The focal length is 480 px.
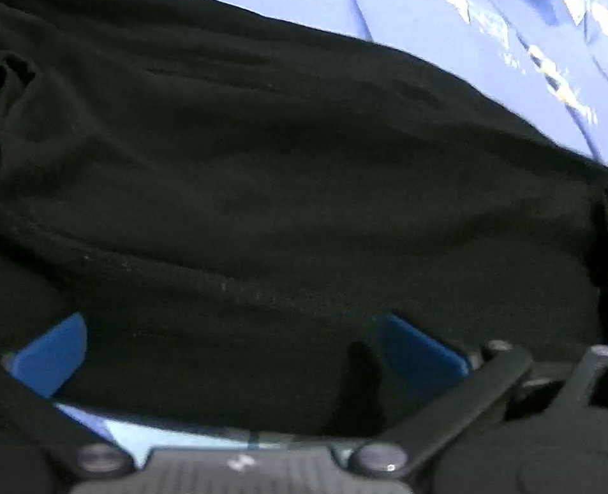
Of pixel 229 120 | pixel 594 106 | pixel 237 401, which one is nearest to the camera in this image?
pixel 237 401

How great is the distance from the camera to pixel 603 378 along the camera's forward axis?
0.283 ft

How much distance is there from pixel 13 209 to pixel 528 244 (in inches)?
9.96

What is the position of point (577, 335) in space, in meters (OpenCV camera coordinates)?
(0.157, 0.053, 0.237)

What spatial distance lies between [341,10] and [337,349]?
0.973ft

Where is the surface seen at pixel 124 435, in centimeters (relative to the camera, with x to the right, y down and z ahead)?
(-5.3, 5.9, 13.0)

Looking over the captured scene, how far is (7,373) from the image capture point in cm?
7.7

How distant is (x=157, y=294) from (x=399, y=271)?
0.107m

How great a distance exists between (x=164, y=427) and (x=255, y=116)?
0.136 metres

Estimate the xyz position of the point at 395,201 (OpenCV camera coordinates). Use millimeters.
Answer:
(44, -21, 223)

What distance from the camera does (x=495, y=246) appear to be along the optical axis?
23.9 cm

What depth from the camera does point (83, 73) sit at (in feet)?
0.567

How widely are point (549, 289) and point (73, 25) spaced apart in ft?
0.934

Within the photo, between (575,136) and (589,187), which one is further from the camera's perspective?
(575,136)

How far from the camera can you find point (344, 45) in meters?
0.261

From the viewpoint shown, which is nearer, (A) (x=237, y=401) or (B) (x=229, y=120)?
(A) (x=237, y=401)

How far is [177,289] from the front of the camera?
0.143 m

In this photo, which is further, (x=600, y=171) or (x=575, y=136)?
(x=575, y=136)

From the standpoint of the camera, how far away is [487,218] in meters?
0.244

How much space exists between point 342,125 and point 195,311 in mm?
123

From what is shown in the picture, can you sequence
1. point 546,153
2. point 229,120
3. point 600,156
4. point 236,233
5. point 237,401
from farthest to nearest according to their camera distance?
point 600,156
point 546,153
point 229,120
point 236,233
point 237,401

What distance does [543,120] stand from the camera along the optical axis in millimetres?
392

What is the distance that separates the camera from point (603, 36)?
66.4 centimetres
